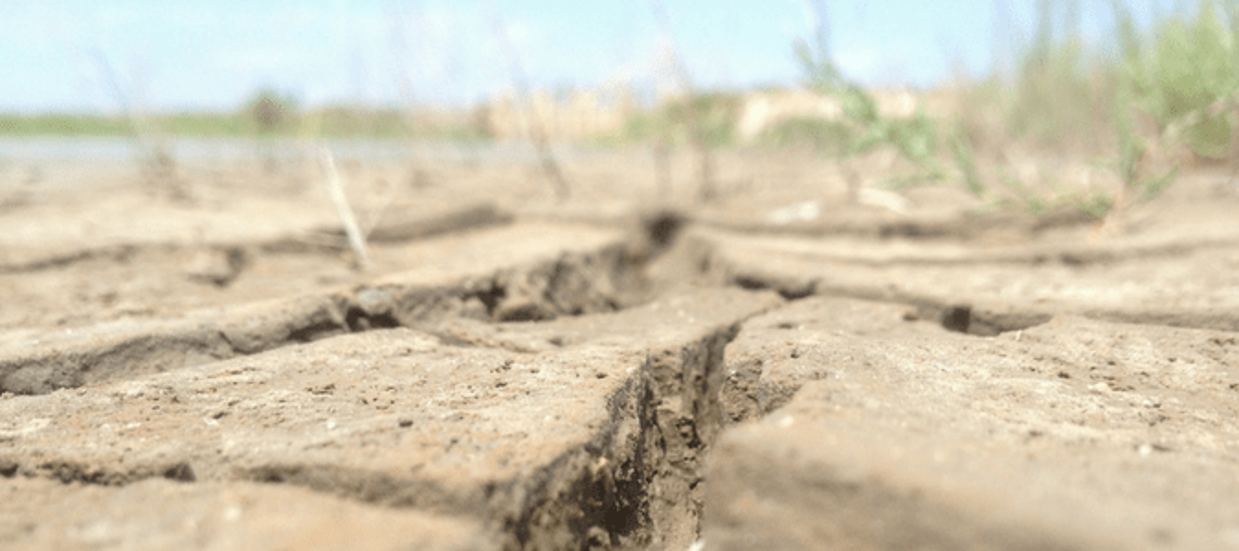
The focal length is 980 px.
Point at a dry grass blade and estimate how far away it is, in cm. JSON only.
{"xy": [346, 212], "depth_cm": 65.8}
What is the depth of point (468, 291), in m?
0.558
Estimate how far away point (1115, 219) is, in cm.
66.0
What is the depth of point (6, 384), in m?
0.445
